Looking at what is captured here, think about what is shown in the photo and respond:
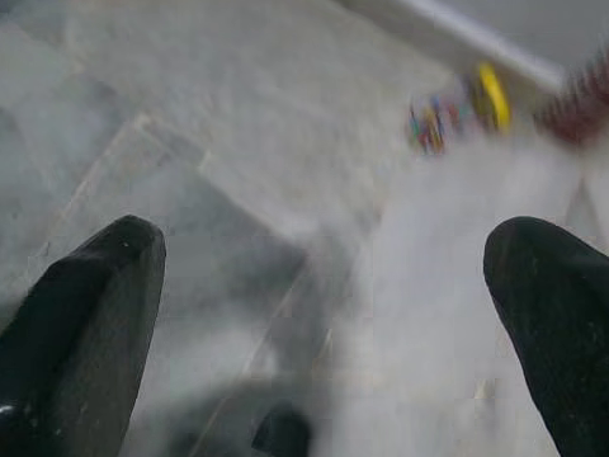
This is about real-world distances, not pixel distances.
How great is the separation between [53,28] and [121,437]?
2.888ft

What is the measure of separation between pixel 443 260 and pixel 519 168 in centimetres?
16.5

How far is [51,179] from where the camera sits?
0.727 m

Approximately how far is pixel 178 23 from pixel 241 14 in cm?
10.0

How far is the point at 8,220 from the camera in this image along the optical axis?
720 mm

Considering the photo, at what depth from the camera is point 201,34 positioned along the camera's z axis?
30.22 inches

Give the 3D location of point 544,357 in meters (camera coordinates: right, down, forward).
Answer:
(0.038, 0.020, 0.083)

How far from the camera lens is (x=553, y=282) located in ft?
0.262

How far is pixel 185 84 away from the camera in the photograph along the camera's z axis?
2.450ft

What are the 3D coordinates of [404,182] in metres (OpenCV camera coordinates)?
(0.134, -0.063, 0.696)

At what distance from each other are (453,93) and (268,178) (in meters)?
0.284

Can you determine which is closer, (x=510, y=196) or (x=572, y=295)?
(x=572, y=295)

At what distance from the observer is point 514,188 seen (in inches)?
27.07

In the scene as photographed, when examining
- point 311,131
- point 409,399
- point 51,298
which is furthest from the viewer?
point 311,131

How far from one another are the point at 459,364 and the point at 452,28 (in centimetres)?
42.4

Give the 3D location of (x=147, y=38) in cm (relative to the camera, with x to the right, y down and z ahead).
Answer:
(-24.1, -29.2, 77.4)

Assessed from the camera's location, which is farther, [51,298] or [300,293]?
[300,293]

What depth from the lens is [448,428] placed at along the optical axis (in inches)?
24.86

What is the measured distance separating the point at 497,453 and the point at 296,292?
12.08 inches

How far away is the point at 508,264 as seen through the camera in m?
0.096

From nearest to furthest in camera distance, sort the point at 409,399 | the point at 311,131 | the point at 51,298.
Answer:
1. the point at 51,298
2. the point at 409,399
3. the point at 311,131

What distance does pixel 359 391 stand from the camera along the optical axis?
0.643m
